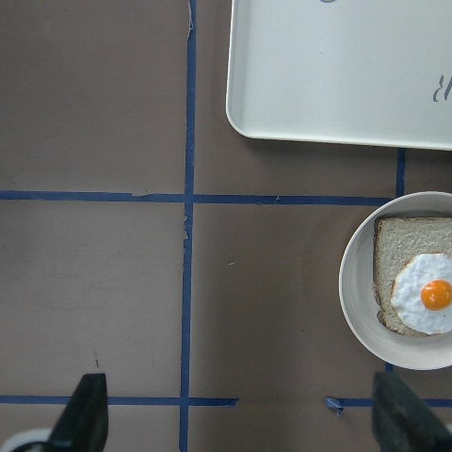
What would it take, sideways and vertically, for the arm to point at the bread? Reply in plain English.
The sideways and vertical offset from the gripper's axis to the bread is 0.206 m right and 0.010 m up.
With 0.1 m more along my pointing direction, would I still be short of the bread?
Yes
